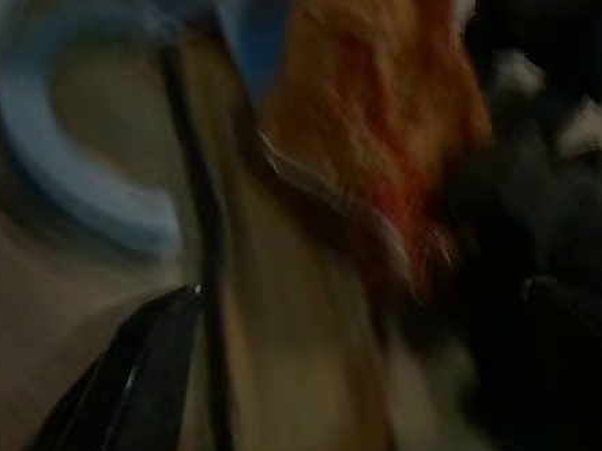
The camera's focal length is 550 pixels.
Query: How far would I have to move to get from the surface at (117, 255) to the orange wrapper at pixel (372, 79) in a straight line (inches)? Just the number.
Result: 3.1
Query: Could you estimate how far the orange wrapper at pixel (372, 79) is from the camera (inches)? Just the number.
Result: 5.7
Query: how far the surface at (545, 284) from the surface at (315, 286)
I need it in inches. Just the number.
Result: 2.0
Query: Which of the surface at (545, 284) and the surface at (388, 436) is at the front, depth-wise?
Result: surface at (545, 284)
Query: If I'm looking through this camera, how far away is the surface at (244, 379) (inches)? Just the number.
Result: 4.3
Query: Estimate how far the surface at (185, 316) lies from the surface at (244, 379) in the physical scene. I need it in inches. Just the number.
Result: 0.7
